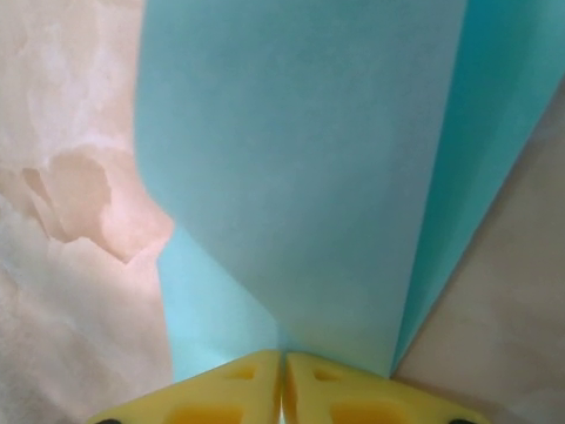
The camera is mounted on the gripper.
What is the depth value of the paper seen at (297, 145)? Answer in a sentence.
From the lens, the paper seen at (297, 145) is about 78 mm away.

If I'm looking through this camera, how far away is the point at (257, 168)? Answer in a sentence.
In camera coordinates, the point at (257, 168) has a depth of 84 mm.

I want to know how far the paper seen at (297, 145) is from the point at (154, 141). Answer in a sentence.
The distance separating the paper seen at (297, 145) and the point at (154, 141) is roughly 36 mm.

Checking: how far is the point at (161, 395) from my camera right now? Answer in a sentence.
Judging by eye, the point at (161, 395) is 72 mm from the camera.

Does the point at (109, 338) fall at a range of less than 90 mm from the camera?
nope

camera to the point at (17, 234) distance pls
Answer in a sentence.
The distance between the lens and the point at (17, 234) is 144 mm.

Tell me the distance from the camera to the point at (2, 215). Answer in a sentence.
The point at (2, 215) appears at a camera distance of 147 mm.

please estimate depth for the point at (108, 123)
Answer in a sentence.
The distance between the lens and the point at (108, 123) is 105 mm.

